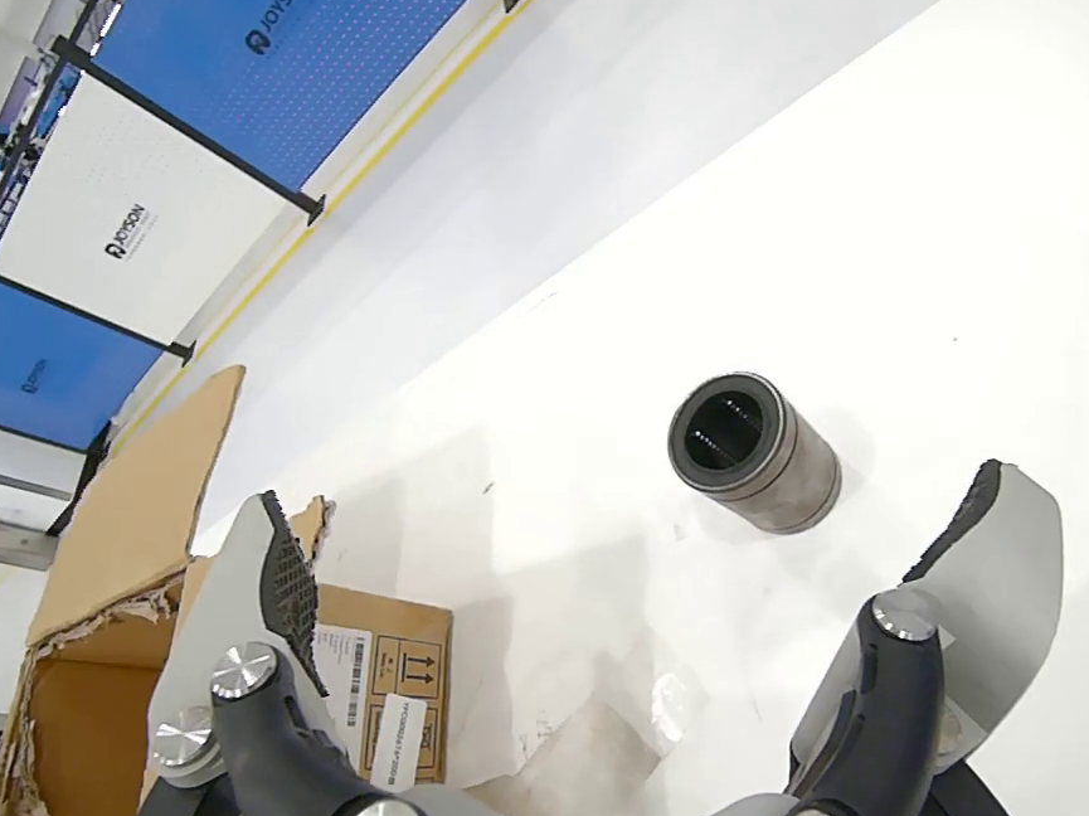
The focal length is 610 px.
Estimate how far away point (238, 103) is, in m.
2.365
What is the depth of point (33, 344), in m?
2.982
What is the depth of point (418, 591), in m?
0.435
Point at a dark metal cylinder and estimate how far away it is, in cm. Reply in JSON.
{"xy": [777, 496], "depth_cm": 24.3}
